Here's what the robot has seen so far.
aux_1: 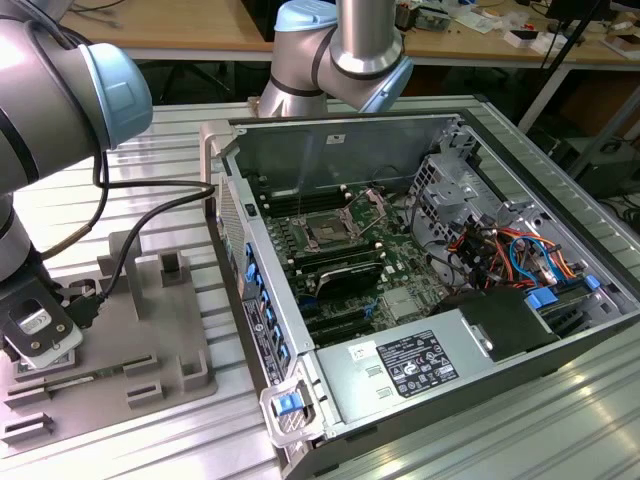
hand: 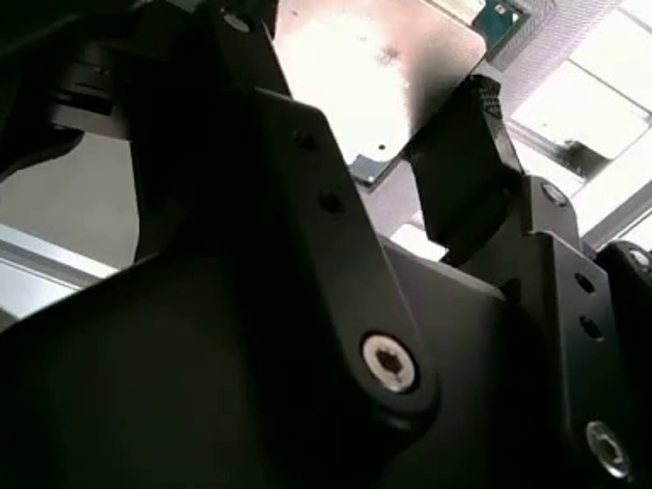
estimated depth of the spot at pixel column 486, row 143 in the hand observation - 13.9 centimetres
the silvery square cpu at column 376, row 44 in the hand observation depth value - 13.8 centimetres
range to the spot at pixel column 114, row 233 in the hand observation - 19.6 centimetres
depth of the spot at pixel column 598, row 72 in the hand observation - 16.5 centimetres
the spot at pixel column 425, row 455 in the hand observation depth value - 7.4 centimetres
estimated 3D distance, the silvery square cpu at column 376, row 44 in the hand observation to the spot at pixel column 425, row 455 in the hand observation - 9.1 centimetres
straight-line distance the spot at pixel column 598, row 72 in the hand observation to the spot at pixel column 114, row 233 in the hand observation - 13.9 centimetres
